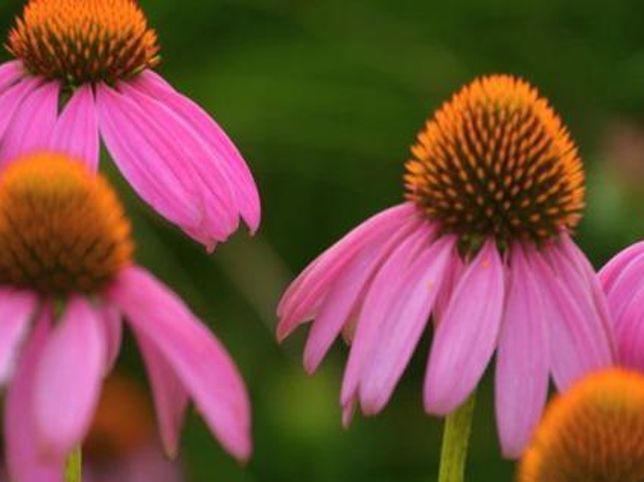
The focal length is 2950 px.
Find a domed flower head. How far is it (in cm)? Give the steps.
Position in the image: (466, 268)
Edge pixels: (378, 411), (548, 107)
Size in the image = sqrt((548 - 378)^2 + (411 - 107)^2) = 348 px
Real size: about 6.3 cm
Distance = focal length * real size / size in the image = 2950 * 6.3 / 348 = 53.4 cm
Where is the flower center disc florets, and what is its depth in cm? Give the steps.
Position in the image: (497, 164)
Edge pixels: (417, 136), (583, 199)
Size in the image = sqrt((583 - 417)^2 + (199 - 136)^2) = 178 px
Real size: about 3.3 cm
Distance = focal length * real size / size in the image = 2950 * 3.3 / 178 = 54.7 cm
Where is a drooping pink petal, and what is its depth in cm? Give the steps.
Position in the image: (521, 356)
Edge pixels: (516, 456), (526, 248)
Size in the image = sqrt((526 - 516)^2 + (456 - 248)^2) = 208 px
Real size: about 3.5 cm
Distance = focal length * real size / size in the image = 2950 * 3.5 / 208 = 49.6 cm
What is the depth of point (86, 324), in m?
0.45
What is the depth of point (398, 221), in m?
0.55
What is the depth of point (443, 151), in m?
0.56
